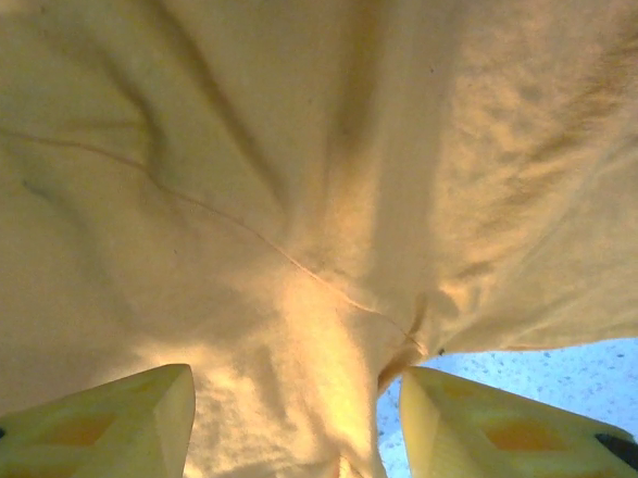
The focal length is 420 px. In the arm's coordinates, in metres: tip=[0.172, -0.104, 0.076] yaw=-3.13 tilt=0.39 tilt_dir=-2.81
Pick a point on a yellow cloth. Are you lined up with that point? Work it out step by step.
Yellow cloth: at (288, 184)
Going straight down, the gripper lands at: (228, 268)
Error right in the picture: about 0.022 m
Error up in the picture: about 0.030 m
Picture right, in the arm's axes = (cos(yaw), sin(yaw)) = (cos(-3.13), sin(-3.13)) = (-1.000, -0.012)
Picture up, in the arm's axes = (-sin(yaw), cos(yaw)) = (0.012, -1.000)
Move = error right * picture right + error up * picture up = 0.022 * (-1.000, -0.012) + 0.030 * (0.012, -1.000) = (-0.022, -0.030) m
Target = tip + move = (0.172, -0.104) + (-0.022, -0.030) = (0.150, -0.134) m
Distance to move = sqrt((-0.022)^2 + (-0.030)^2) = 0.037 m
Lined up (within 0.02 m)? 0.037 >= 0.02, so no
